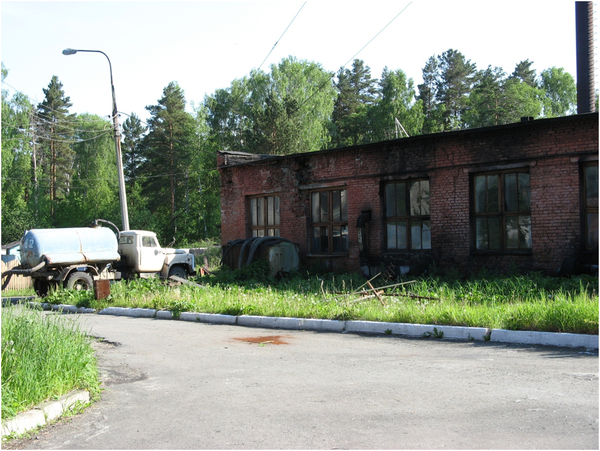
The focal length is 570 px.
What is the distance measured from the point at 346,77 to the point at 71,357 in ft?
181

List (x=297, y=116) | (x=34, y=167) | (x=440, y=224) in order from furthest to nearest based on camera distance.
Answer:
(x=34, y=167) > (x=297, y=116) > (x=440, y=224)

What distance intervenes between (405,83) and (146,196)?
85.6 ft

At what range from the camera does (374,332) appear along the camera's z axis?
9547 mm

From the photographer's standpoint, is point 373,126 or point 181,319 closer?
point 181,319

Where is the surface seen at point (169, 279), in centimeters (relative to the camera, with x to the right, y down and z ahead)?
(-396, 164, 1725)

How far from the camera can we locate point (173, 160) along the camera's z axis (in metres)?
51.6

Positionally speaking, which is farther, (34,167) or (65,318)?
(34,167)

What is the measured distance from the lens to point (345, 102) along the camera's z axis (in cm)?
5697

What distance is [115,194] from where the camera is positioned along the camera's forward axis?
53969mm

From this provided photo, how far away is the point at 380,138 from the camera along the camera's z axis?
161 feet

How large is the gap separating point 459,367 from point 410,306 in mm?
3485

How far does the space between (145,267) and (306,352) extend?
14.7 metres

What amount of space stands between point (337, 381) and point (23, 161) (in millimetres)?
52582

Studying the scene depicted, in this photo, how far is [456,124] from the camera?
1949 inches

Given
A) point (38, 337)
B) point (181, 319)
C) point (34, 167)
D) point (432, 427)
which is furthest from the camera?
point (34, 167)

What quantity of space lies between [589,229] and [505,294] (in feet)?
11.1

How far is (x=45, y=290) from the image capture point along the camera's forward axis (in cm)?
1980

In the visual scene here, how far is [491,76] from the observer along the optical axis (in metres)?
48.0

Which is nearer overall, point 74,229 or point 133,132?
point 74,229

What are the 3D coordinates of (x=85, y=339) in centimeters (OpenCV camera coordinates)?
(-269, 143, 712)

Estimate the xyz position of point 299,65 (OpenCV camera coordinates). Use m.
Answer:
(-0.03, -14.39, 51.28)

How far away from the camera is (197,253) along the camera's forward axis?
3666 centimetres
